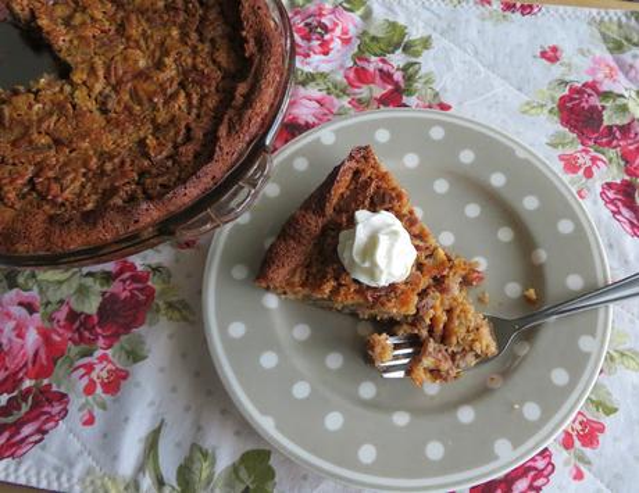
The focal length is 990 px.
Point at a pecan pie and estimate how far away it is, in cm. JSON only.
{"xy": [395, 302], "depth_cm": 49.3}
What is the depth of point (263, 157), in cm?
48.8
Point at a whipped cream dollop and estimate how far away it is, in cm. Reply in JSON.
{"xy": [377, 249], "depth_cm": 48.2}
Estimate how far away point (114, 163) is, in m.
0.494
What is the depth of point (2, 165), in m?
0.495
